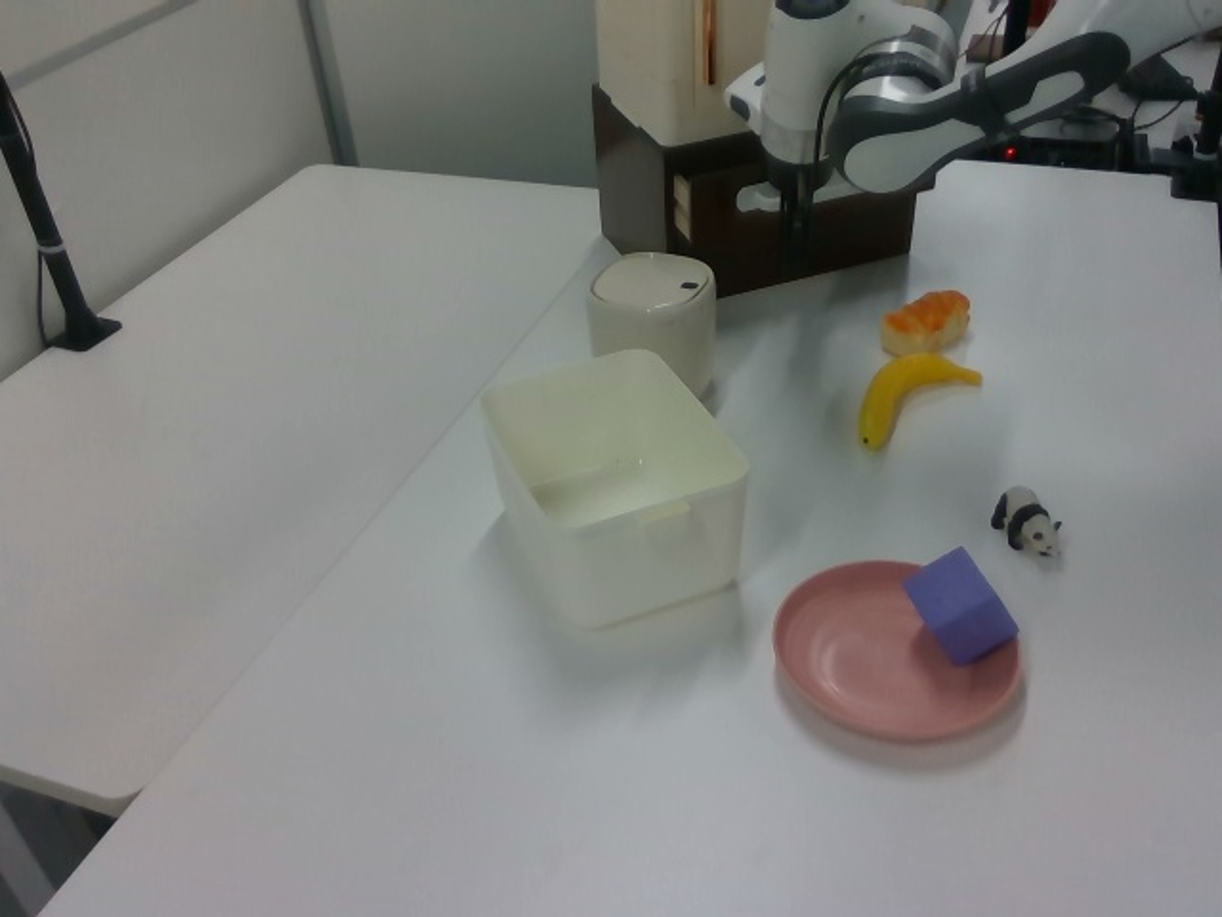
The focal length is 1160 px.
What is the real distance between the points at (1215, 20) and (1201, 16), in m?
0.013
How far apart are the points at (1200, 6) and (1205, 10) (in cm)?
0.6
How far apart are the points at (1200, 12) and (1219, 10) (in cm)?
1.3
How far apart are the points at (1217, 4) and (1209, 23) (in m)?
0.023
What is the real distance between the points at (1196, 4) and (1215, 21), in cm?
2.8
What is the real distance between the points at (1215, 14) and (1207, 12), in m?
0.006
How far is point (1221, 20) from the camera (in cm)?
90.1
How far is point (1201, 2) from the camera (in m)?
0.886
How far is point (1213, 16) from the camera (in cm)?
89.6
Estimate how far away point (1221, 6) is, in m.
0.885
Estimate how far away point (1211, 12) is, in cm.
89.2
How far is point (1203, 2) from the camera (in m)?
0.886
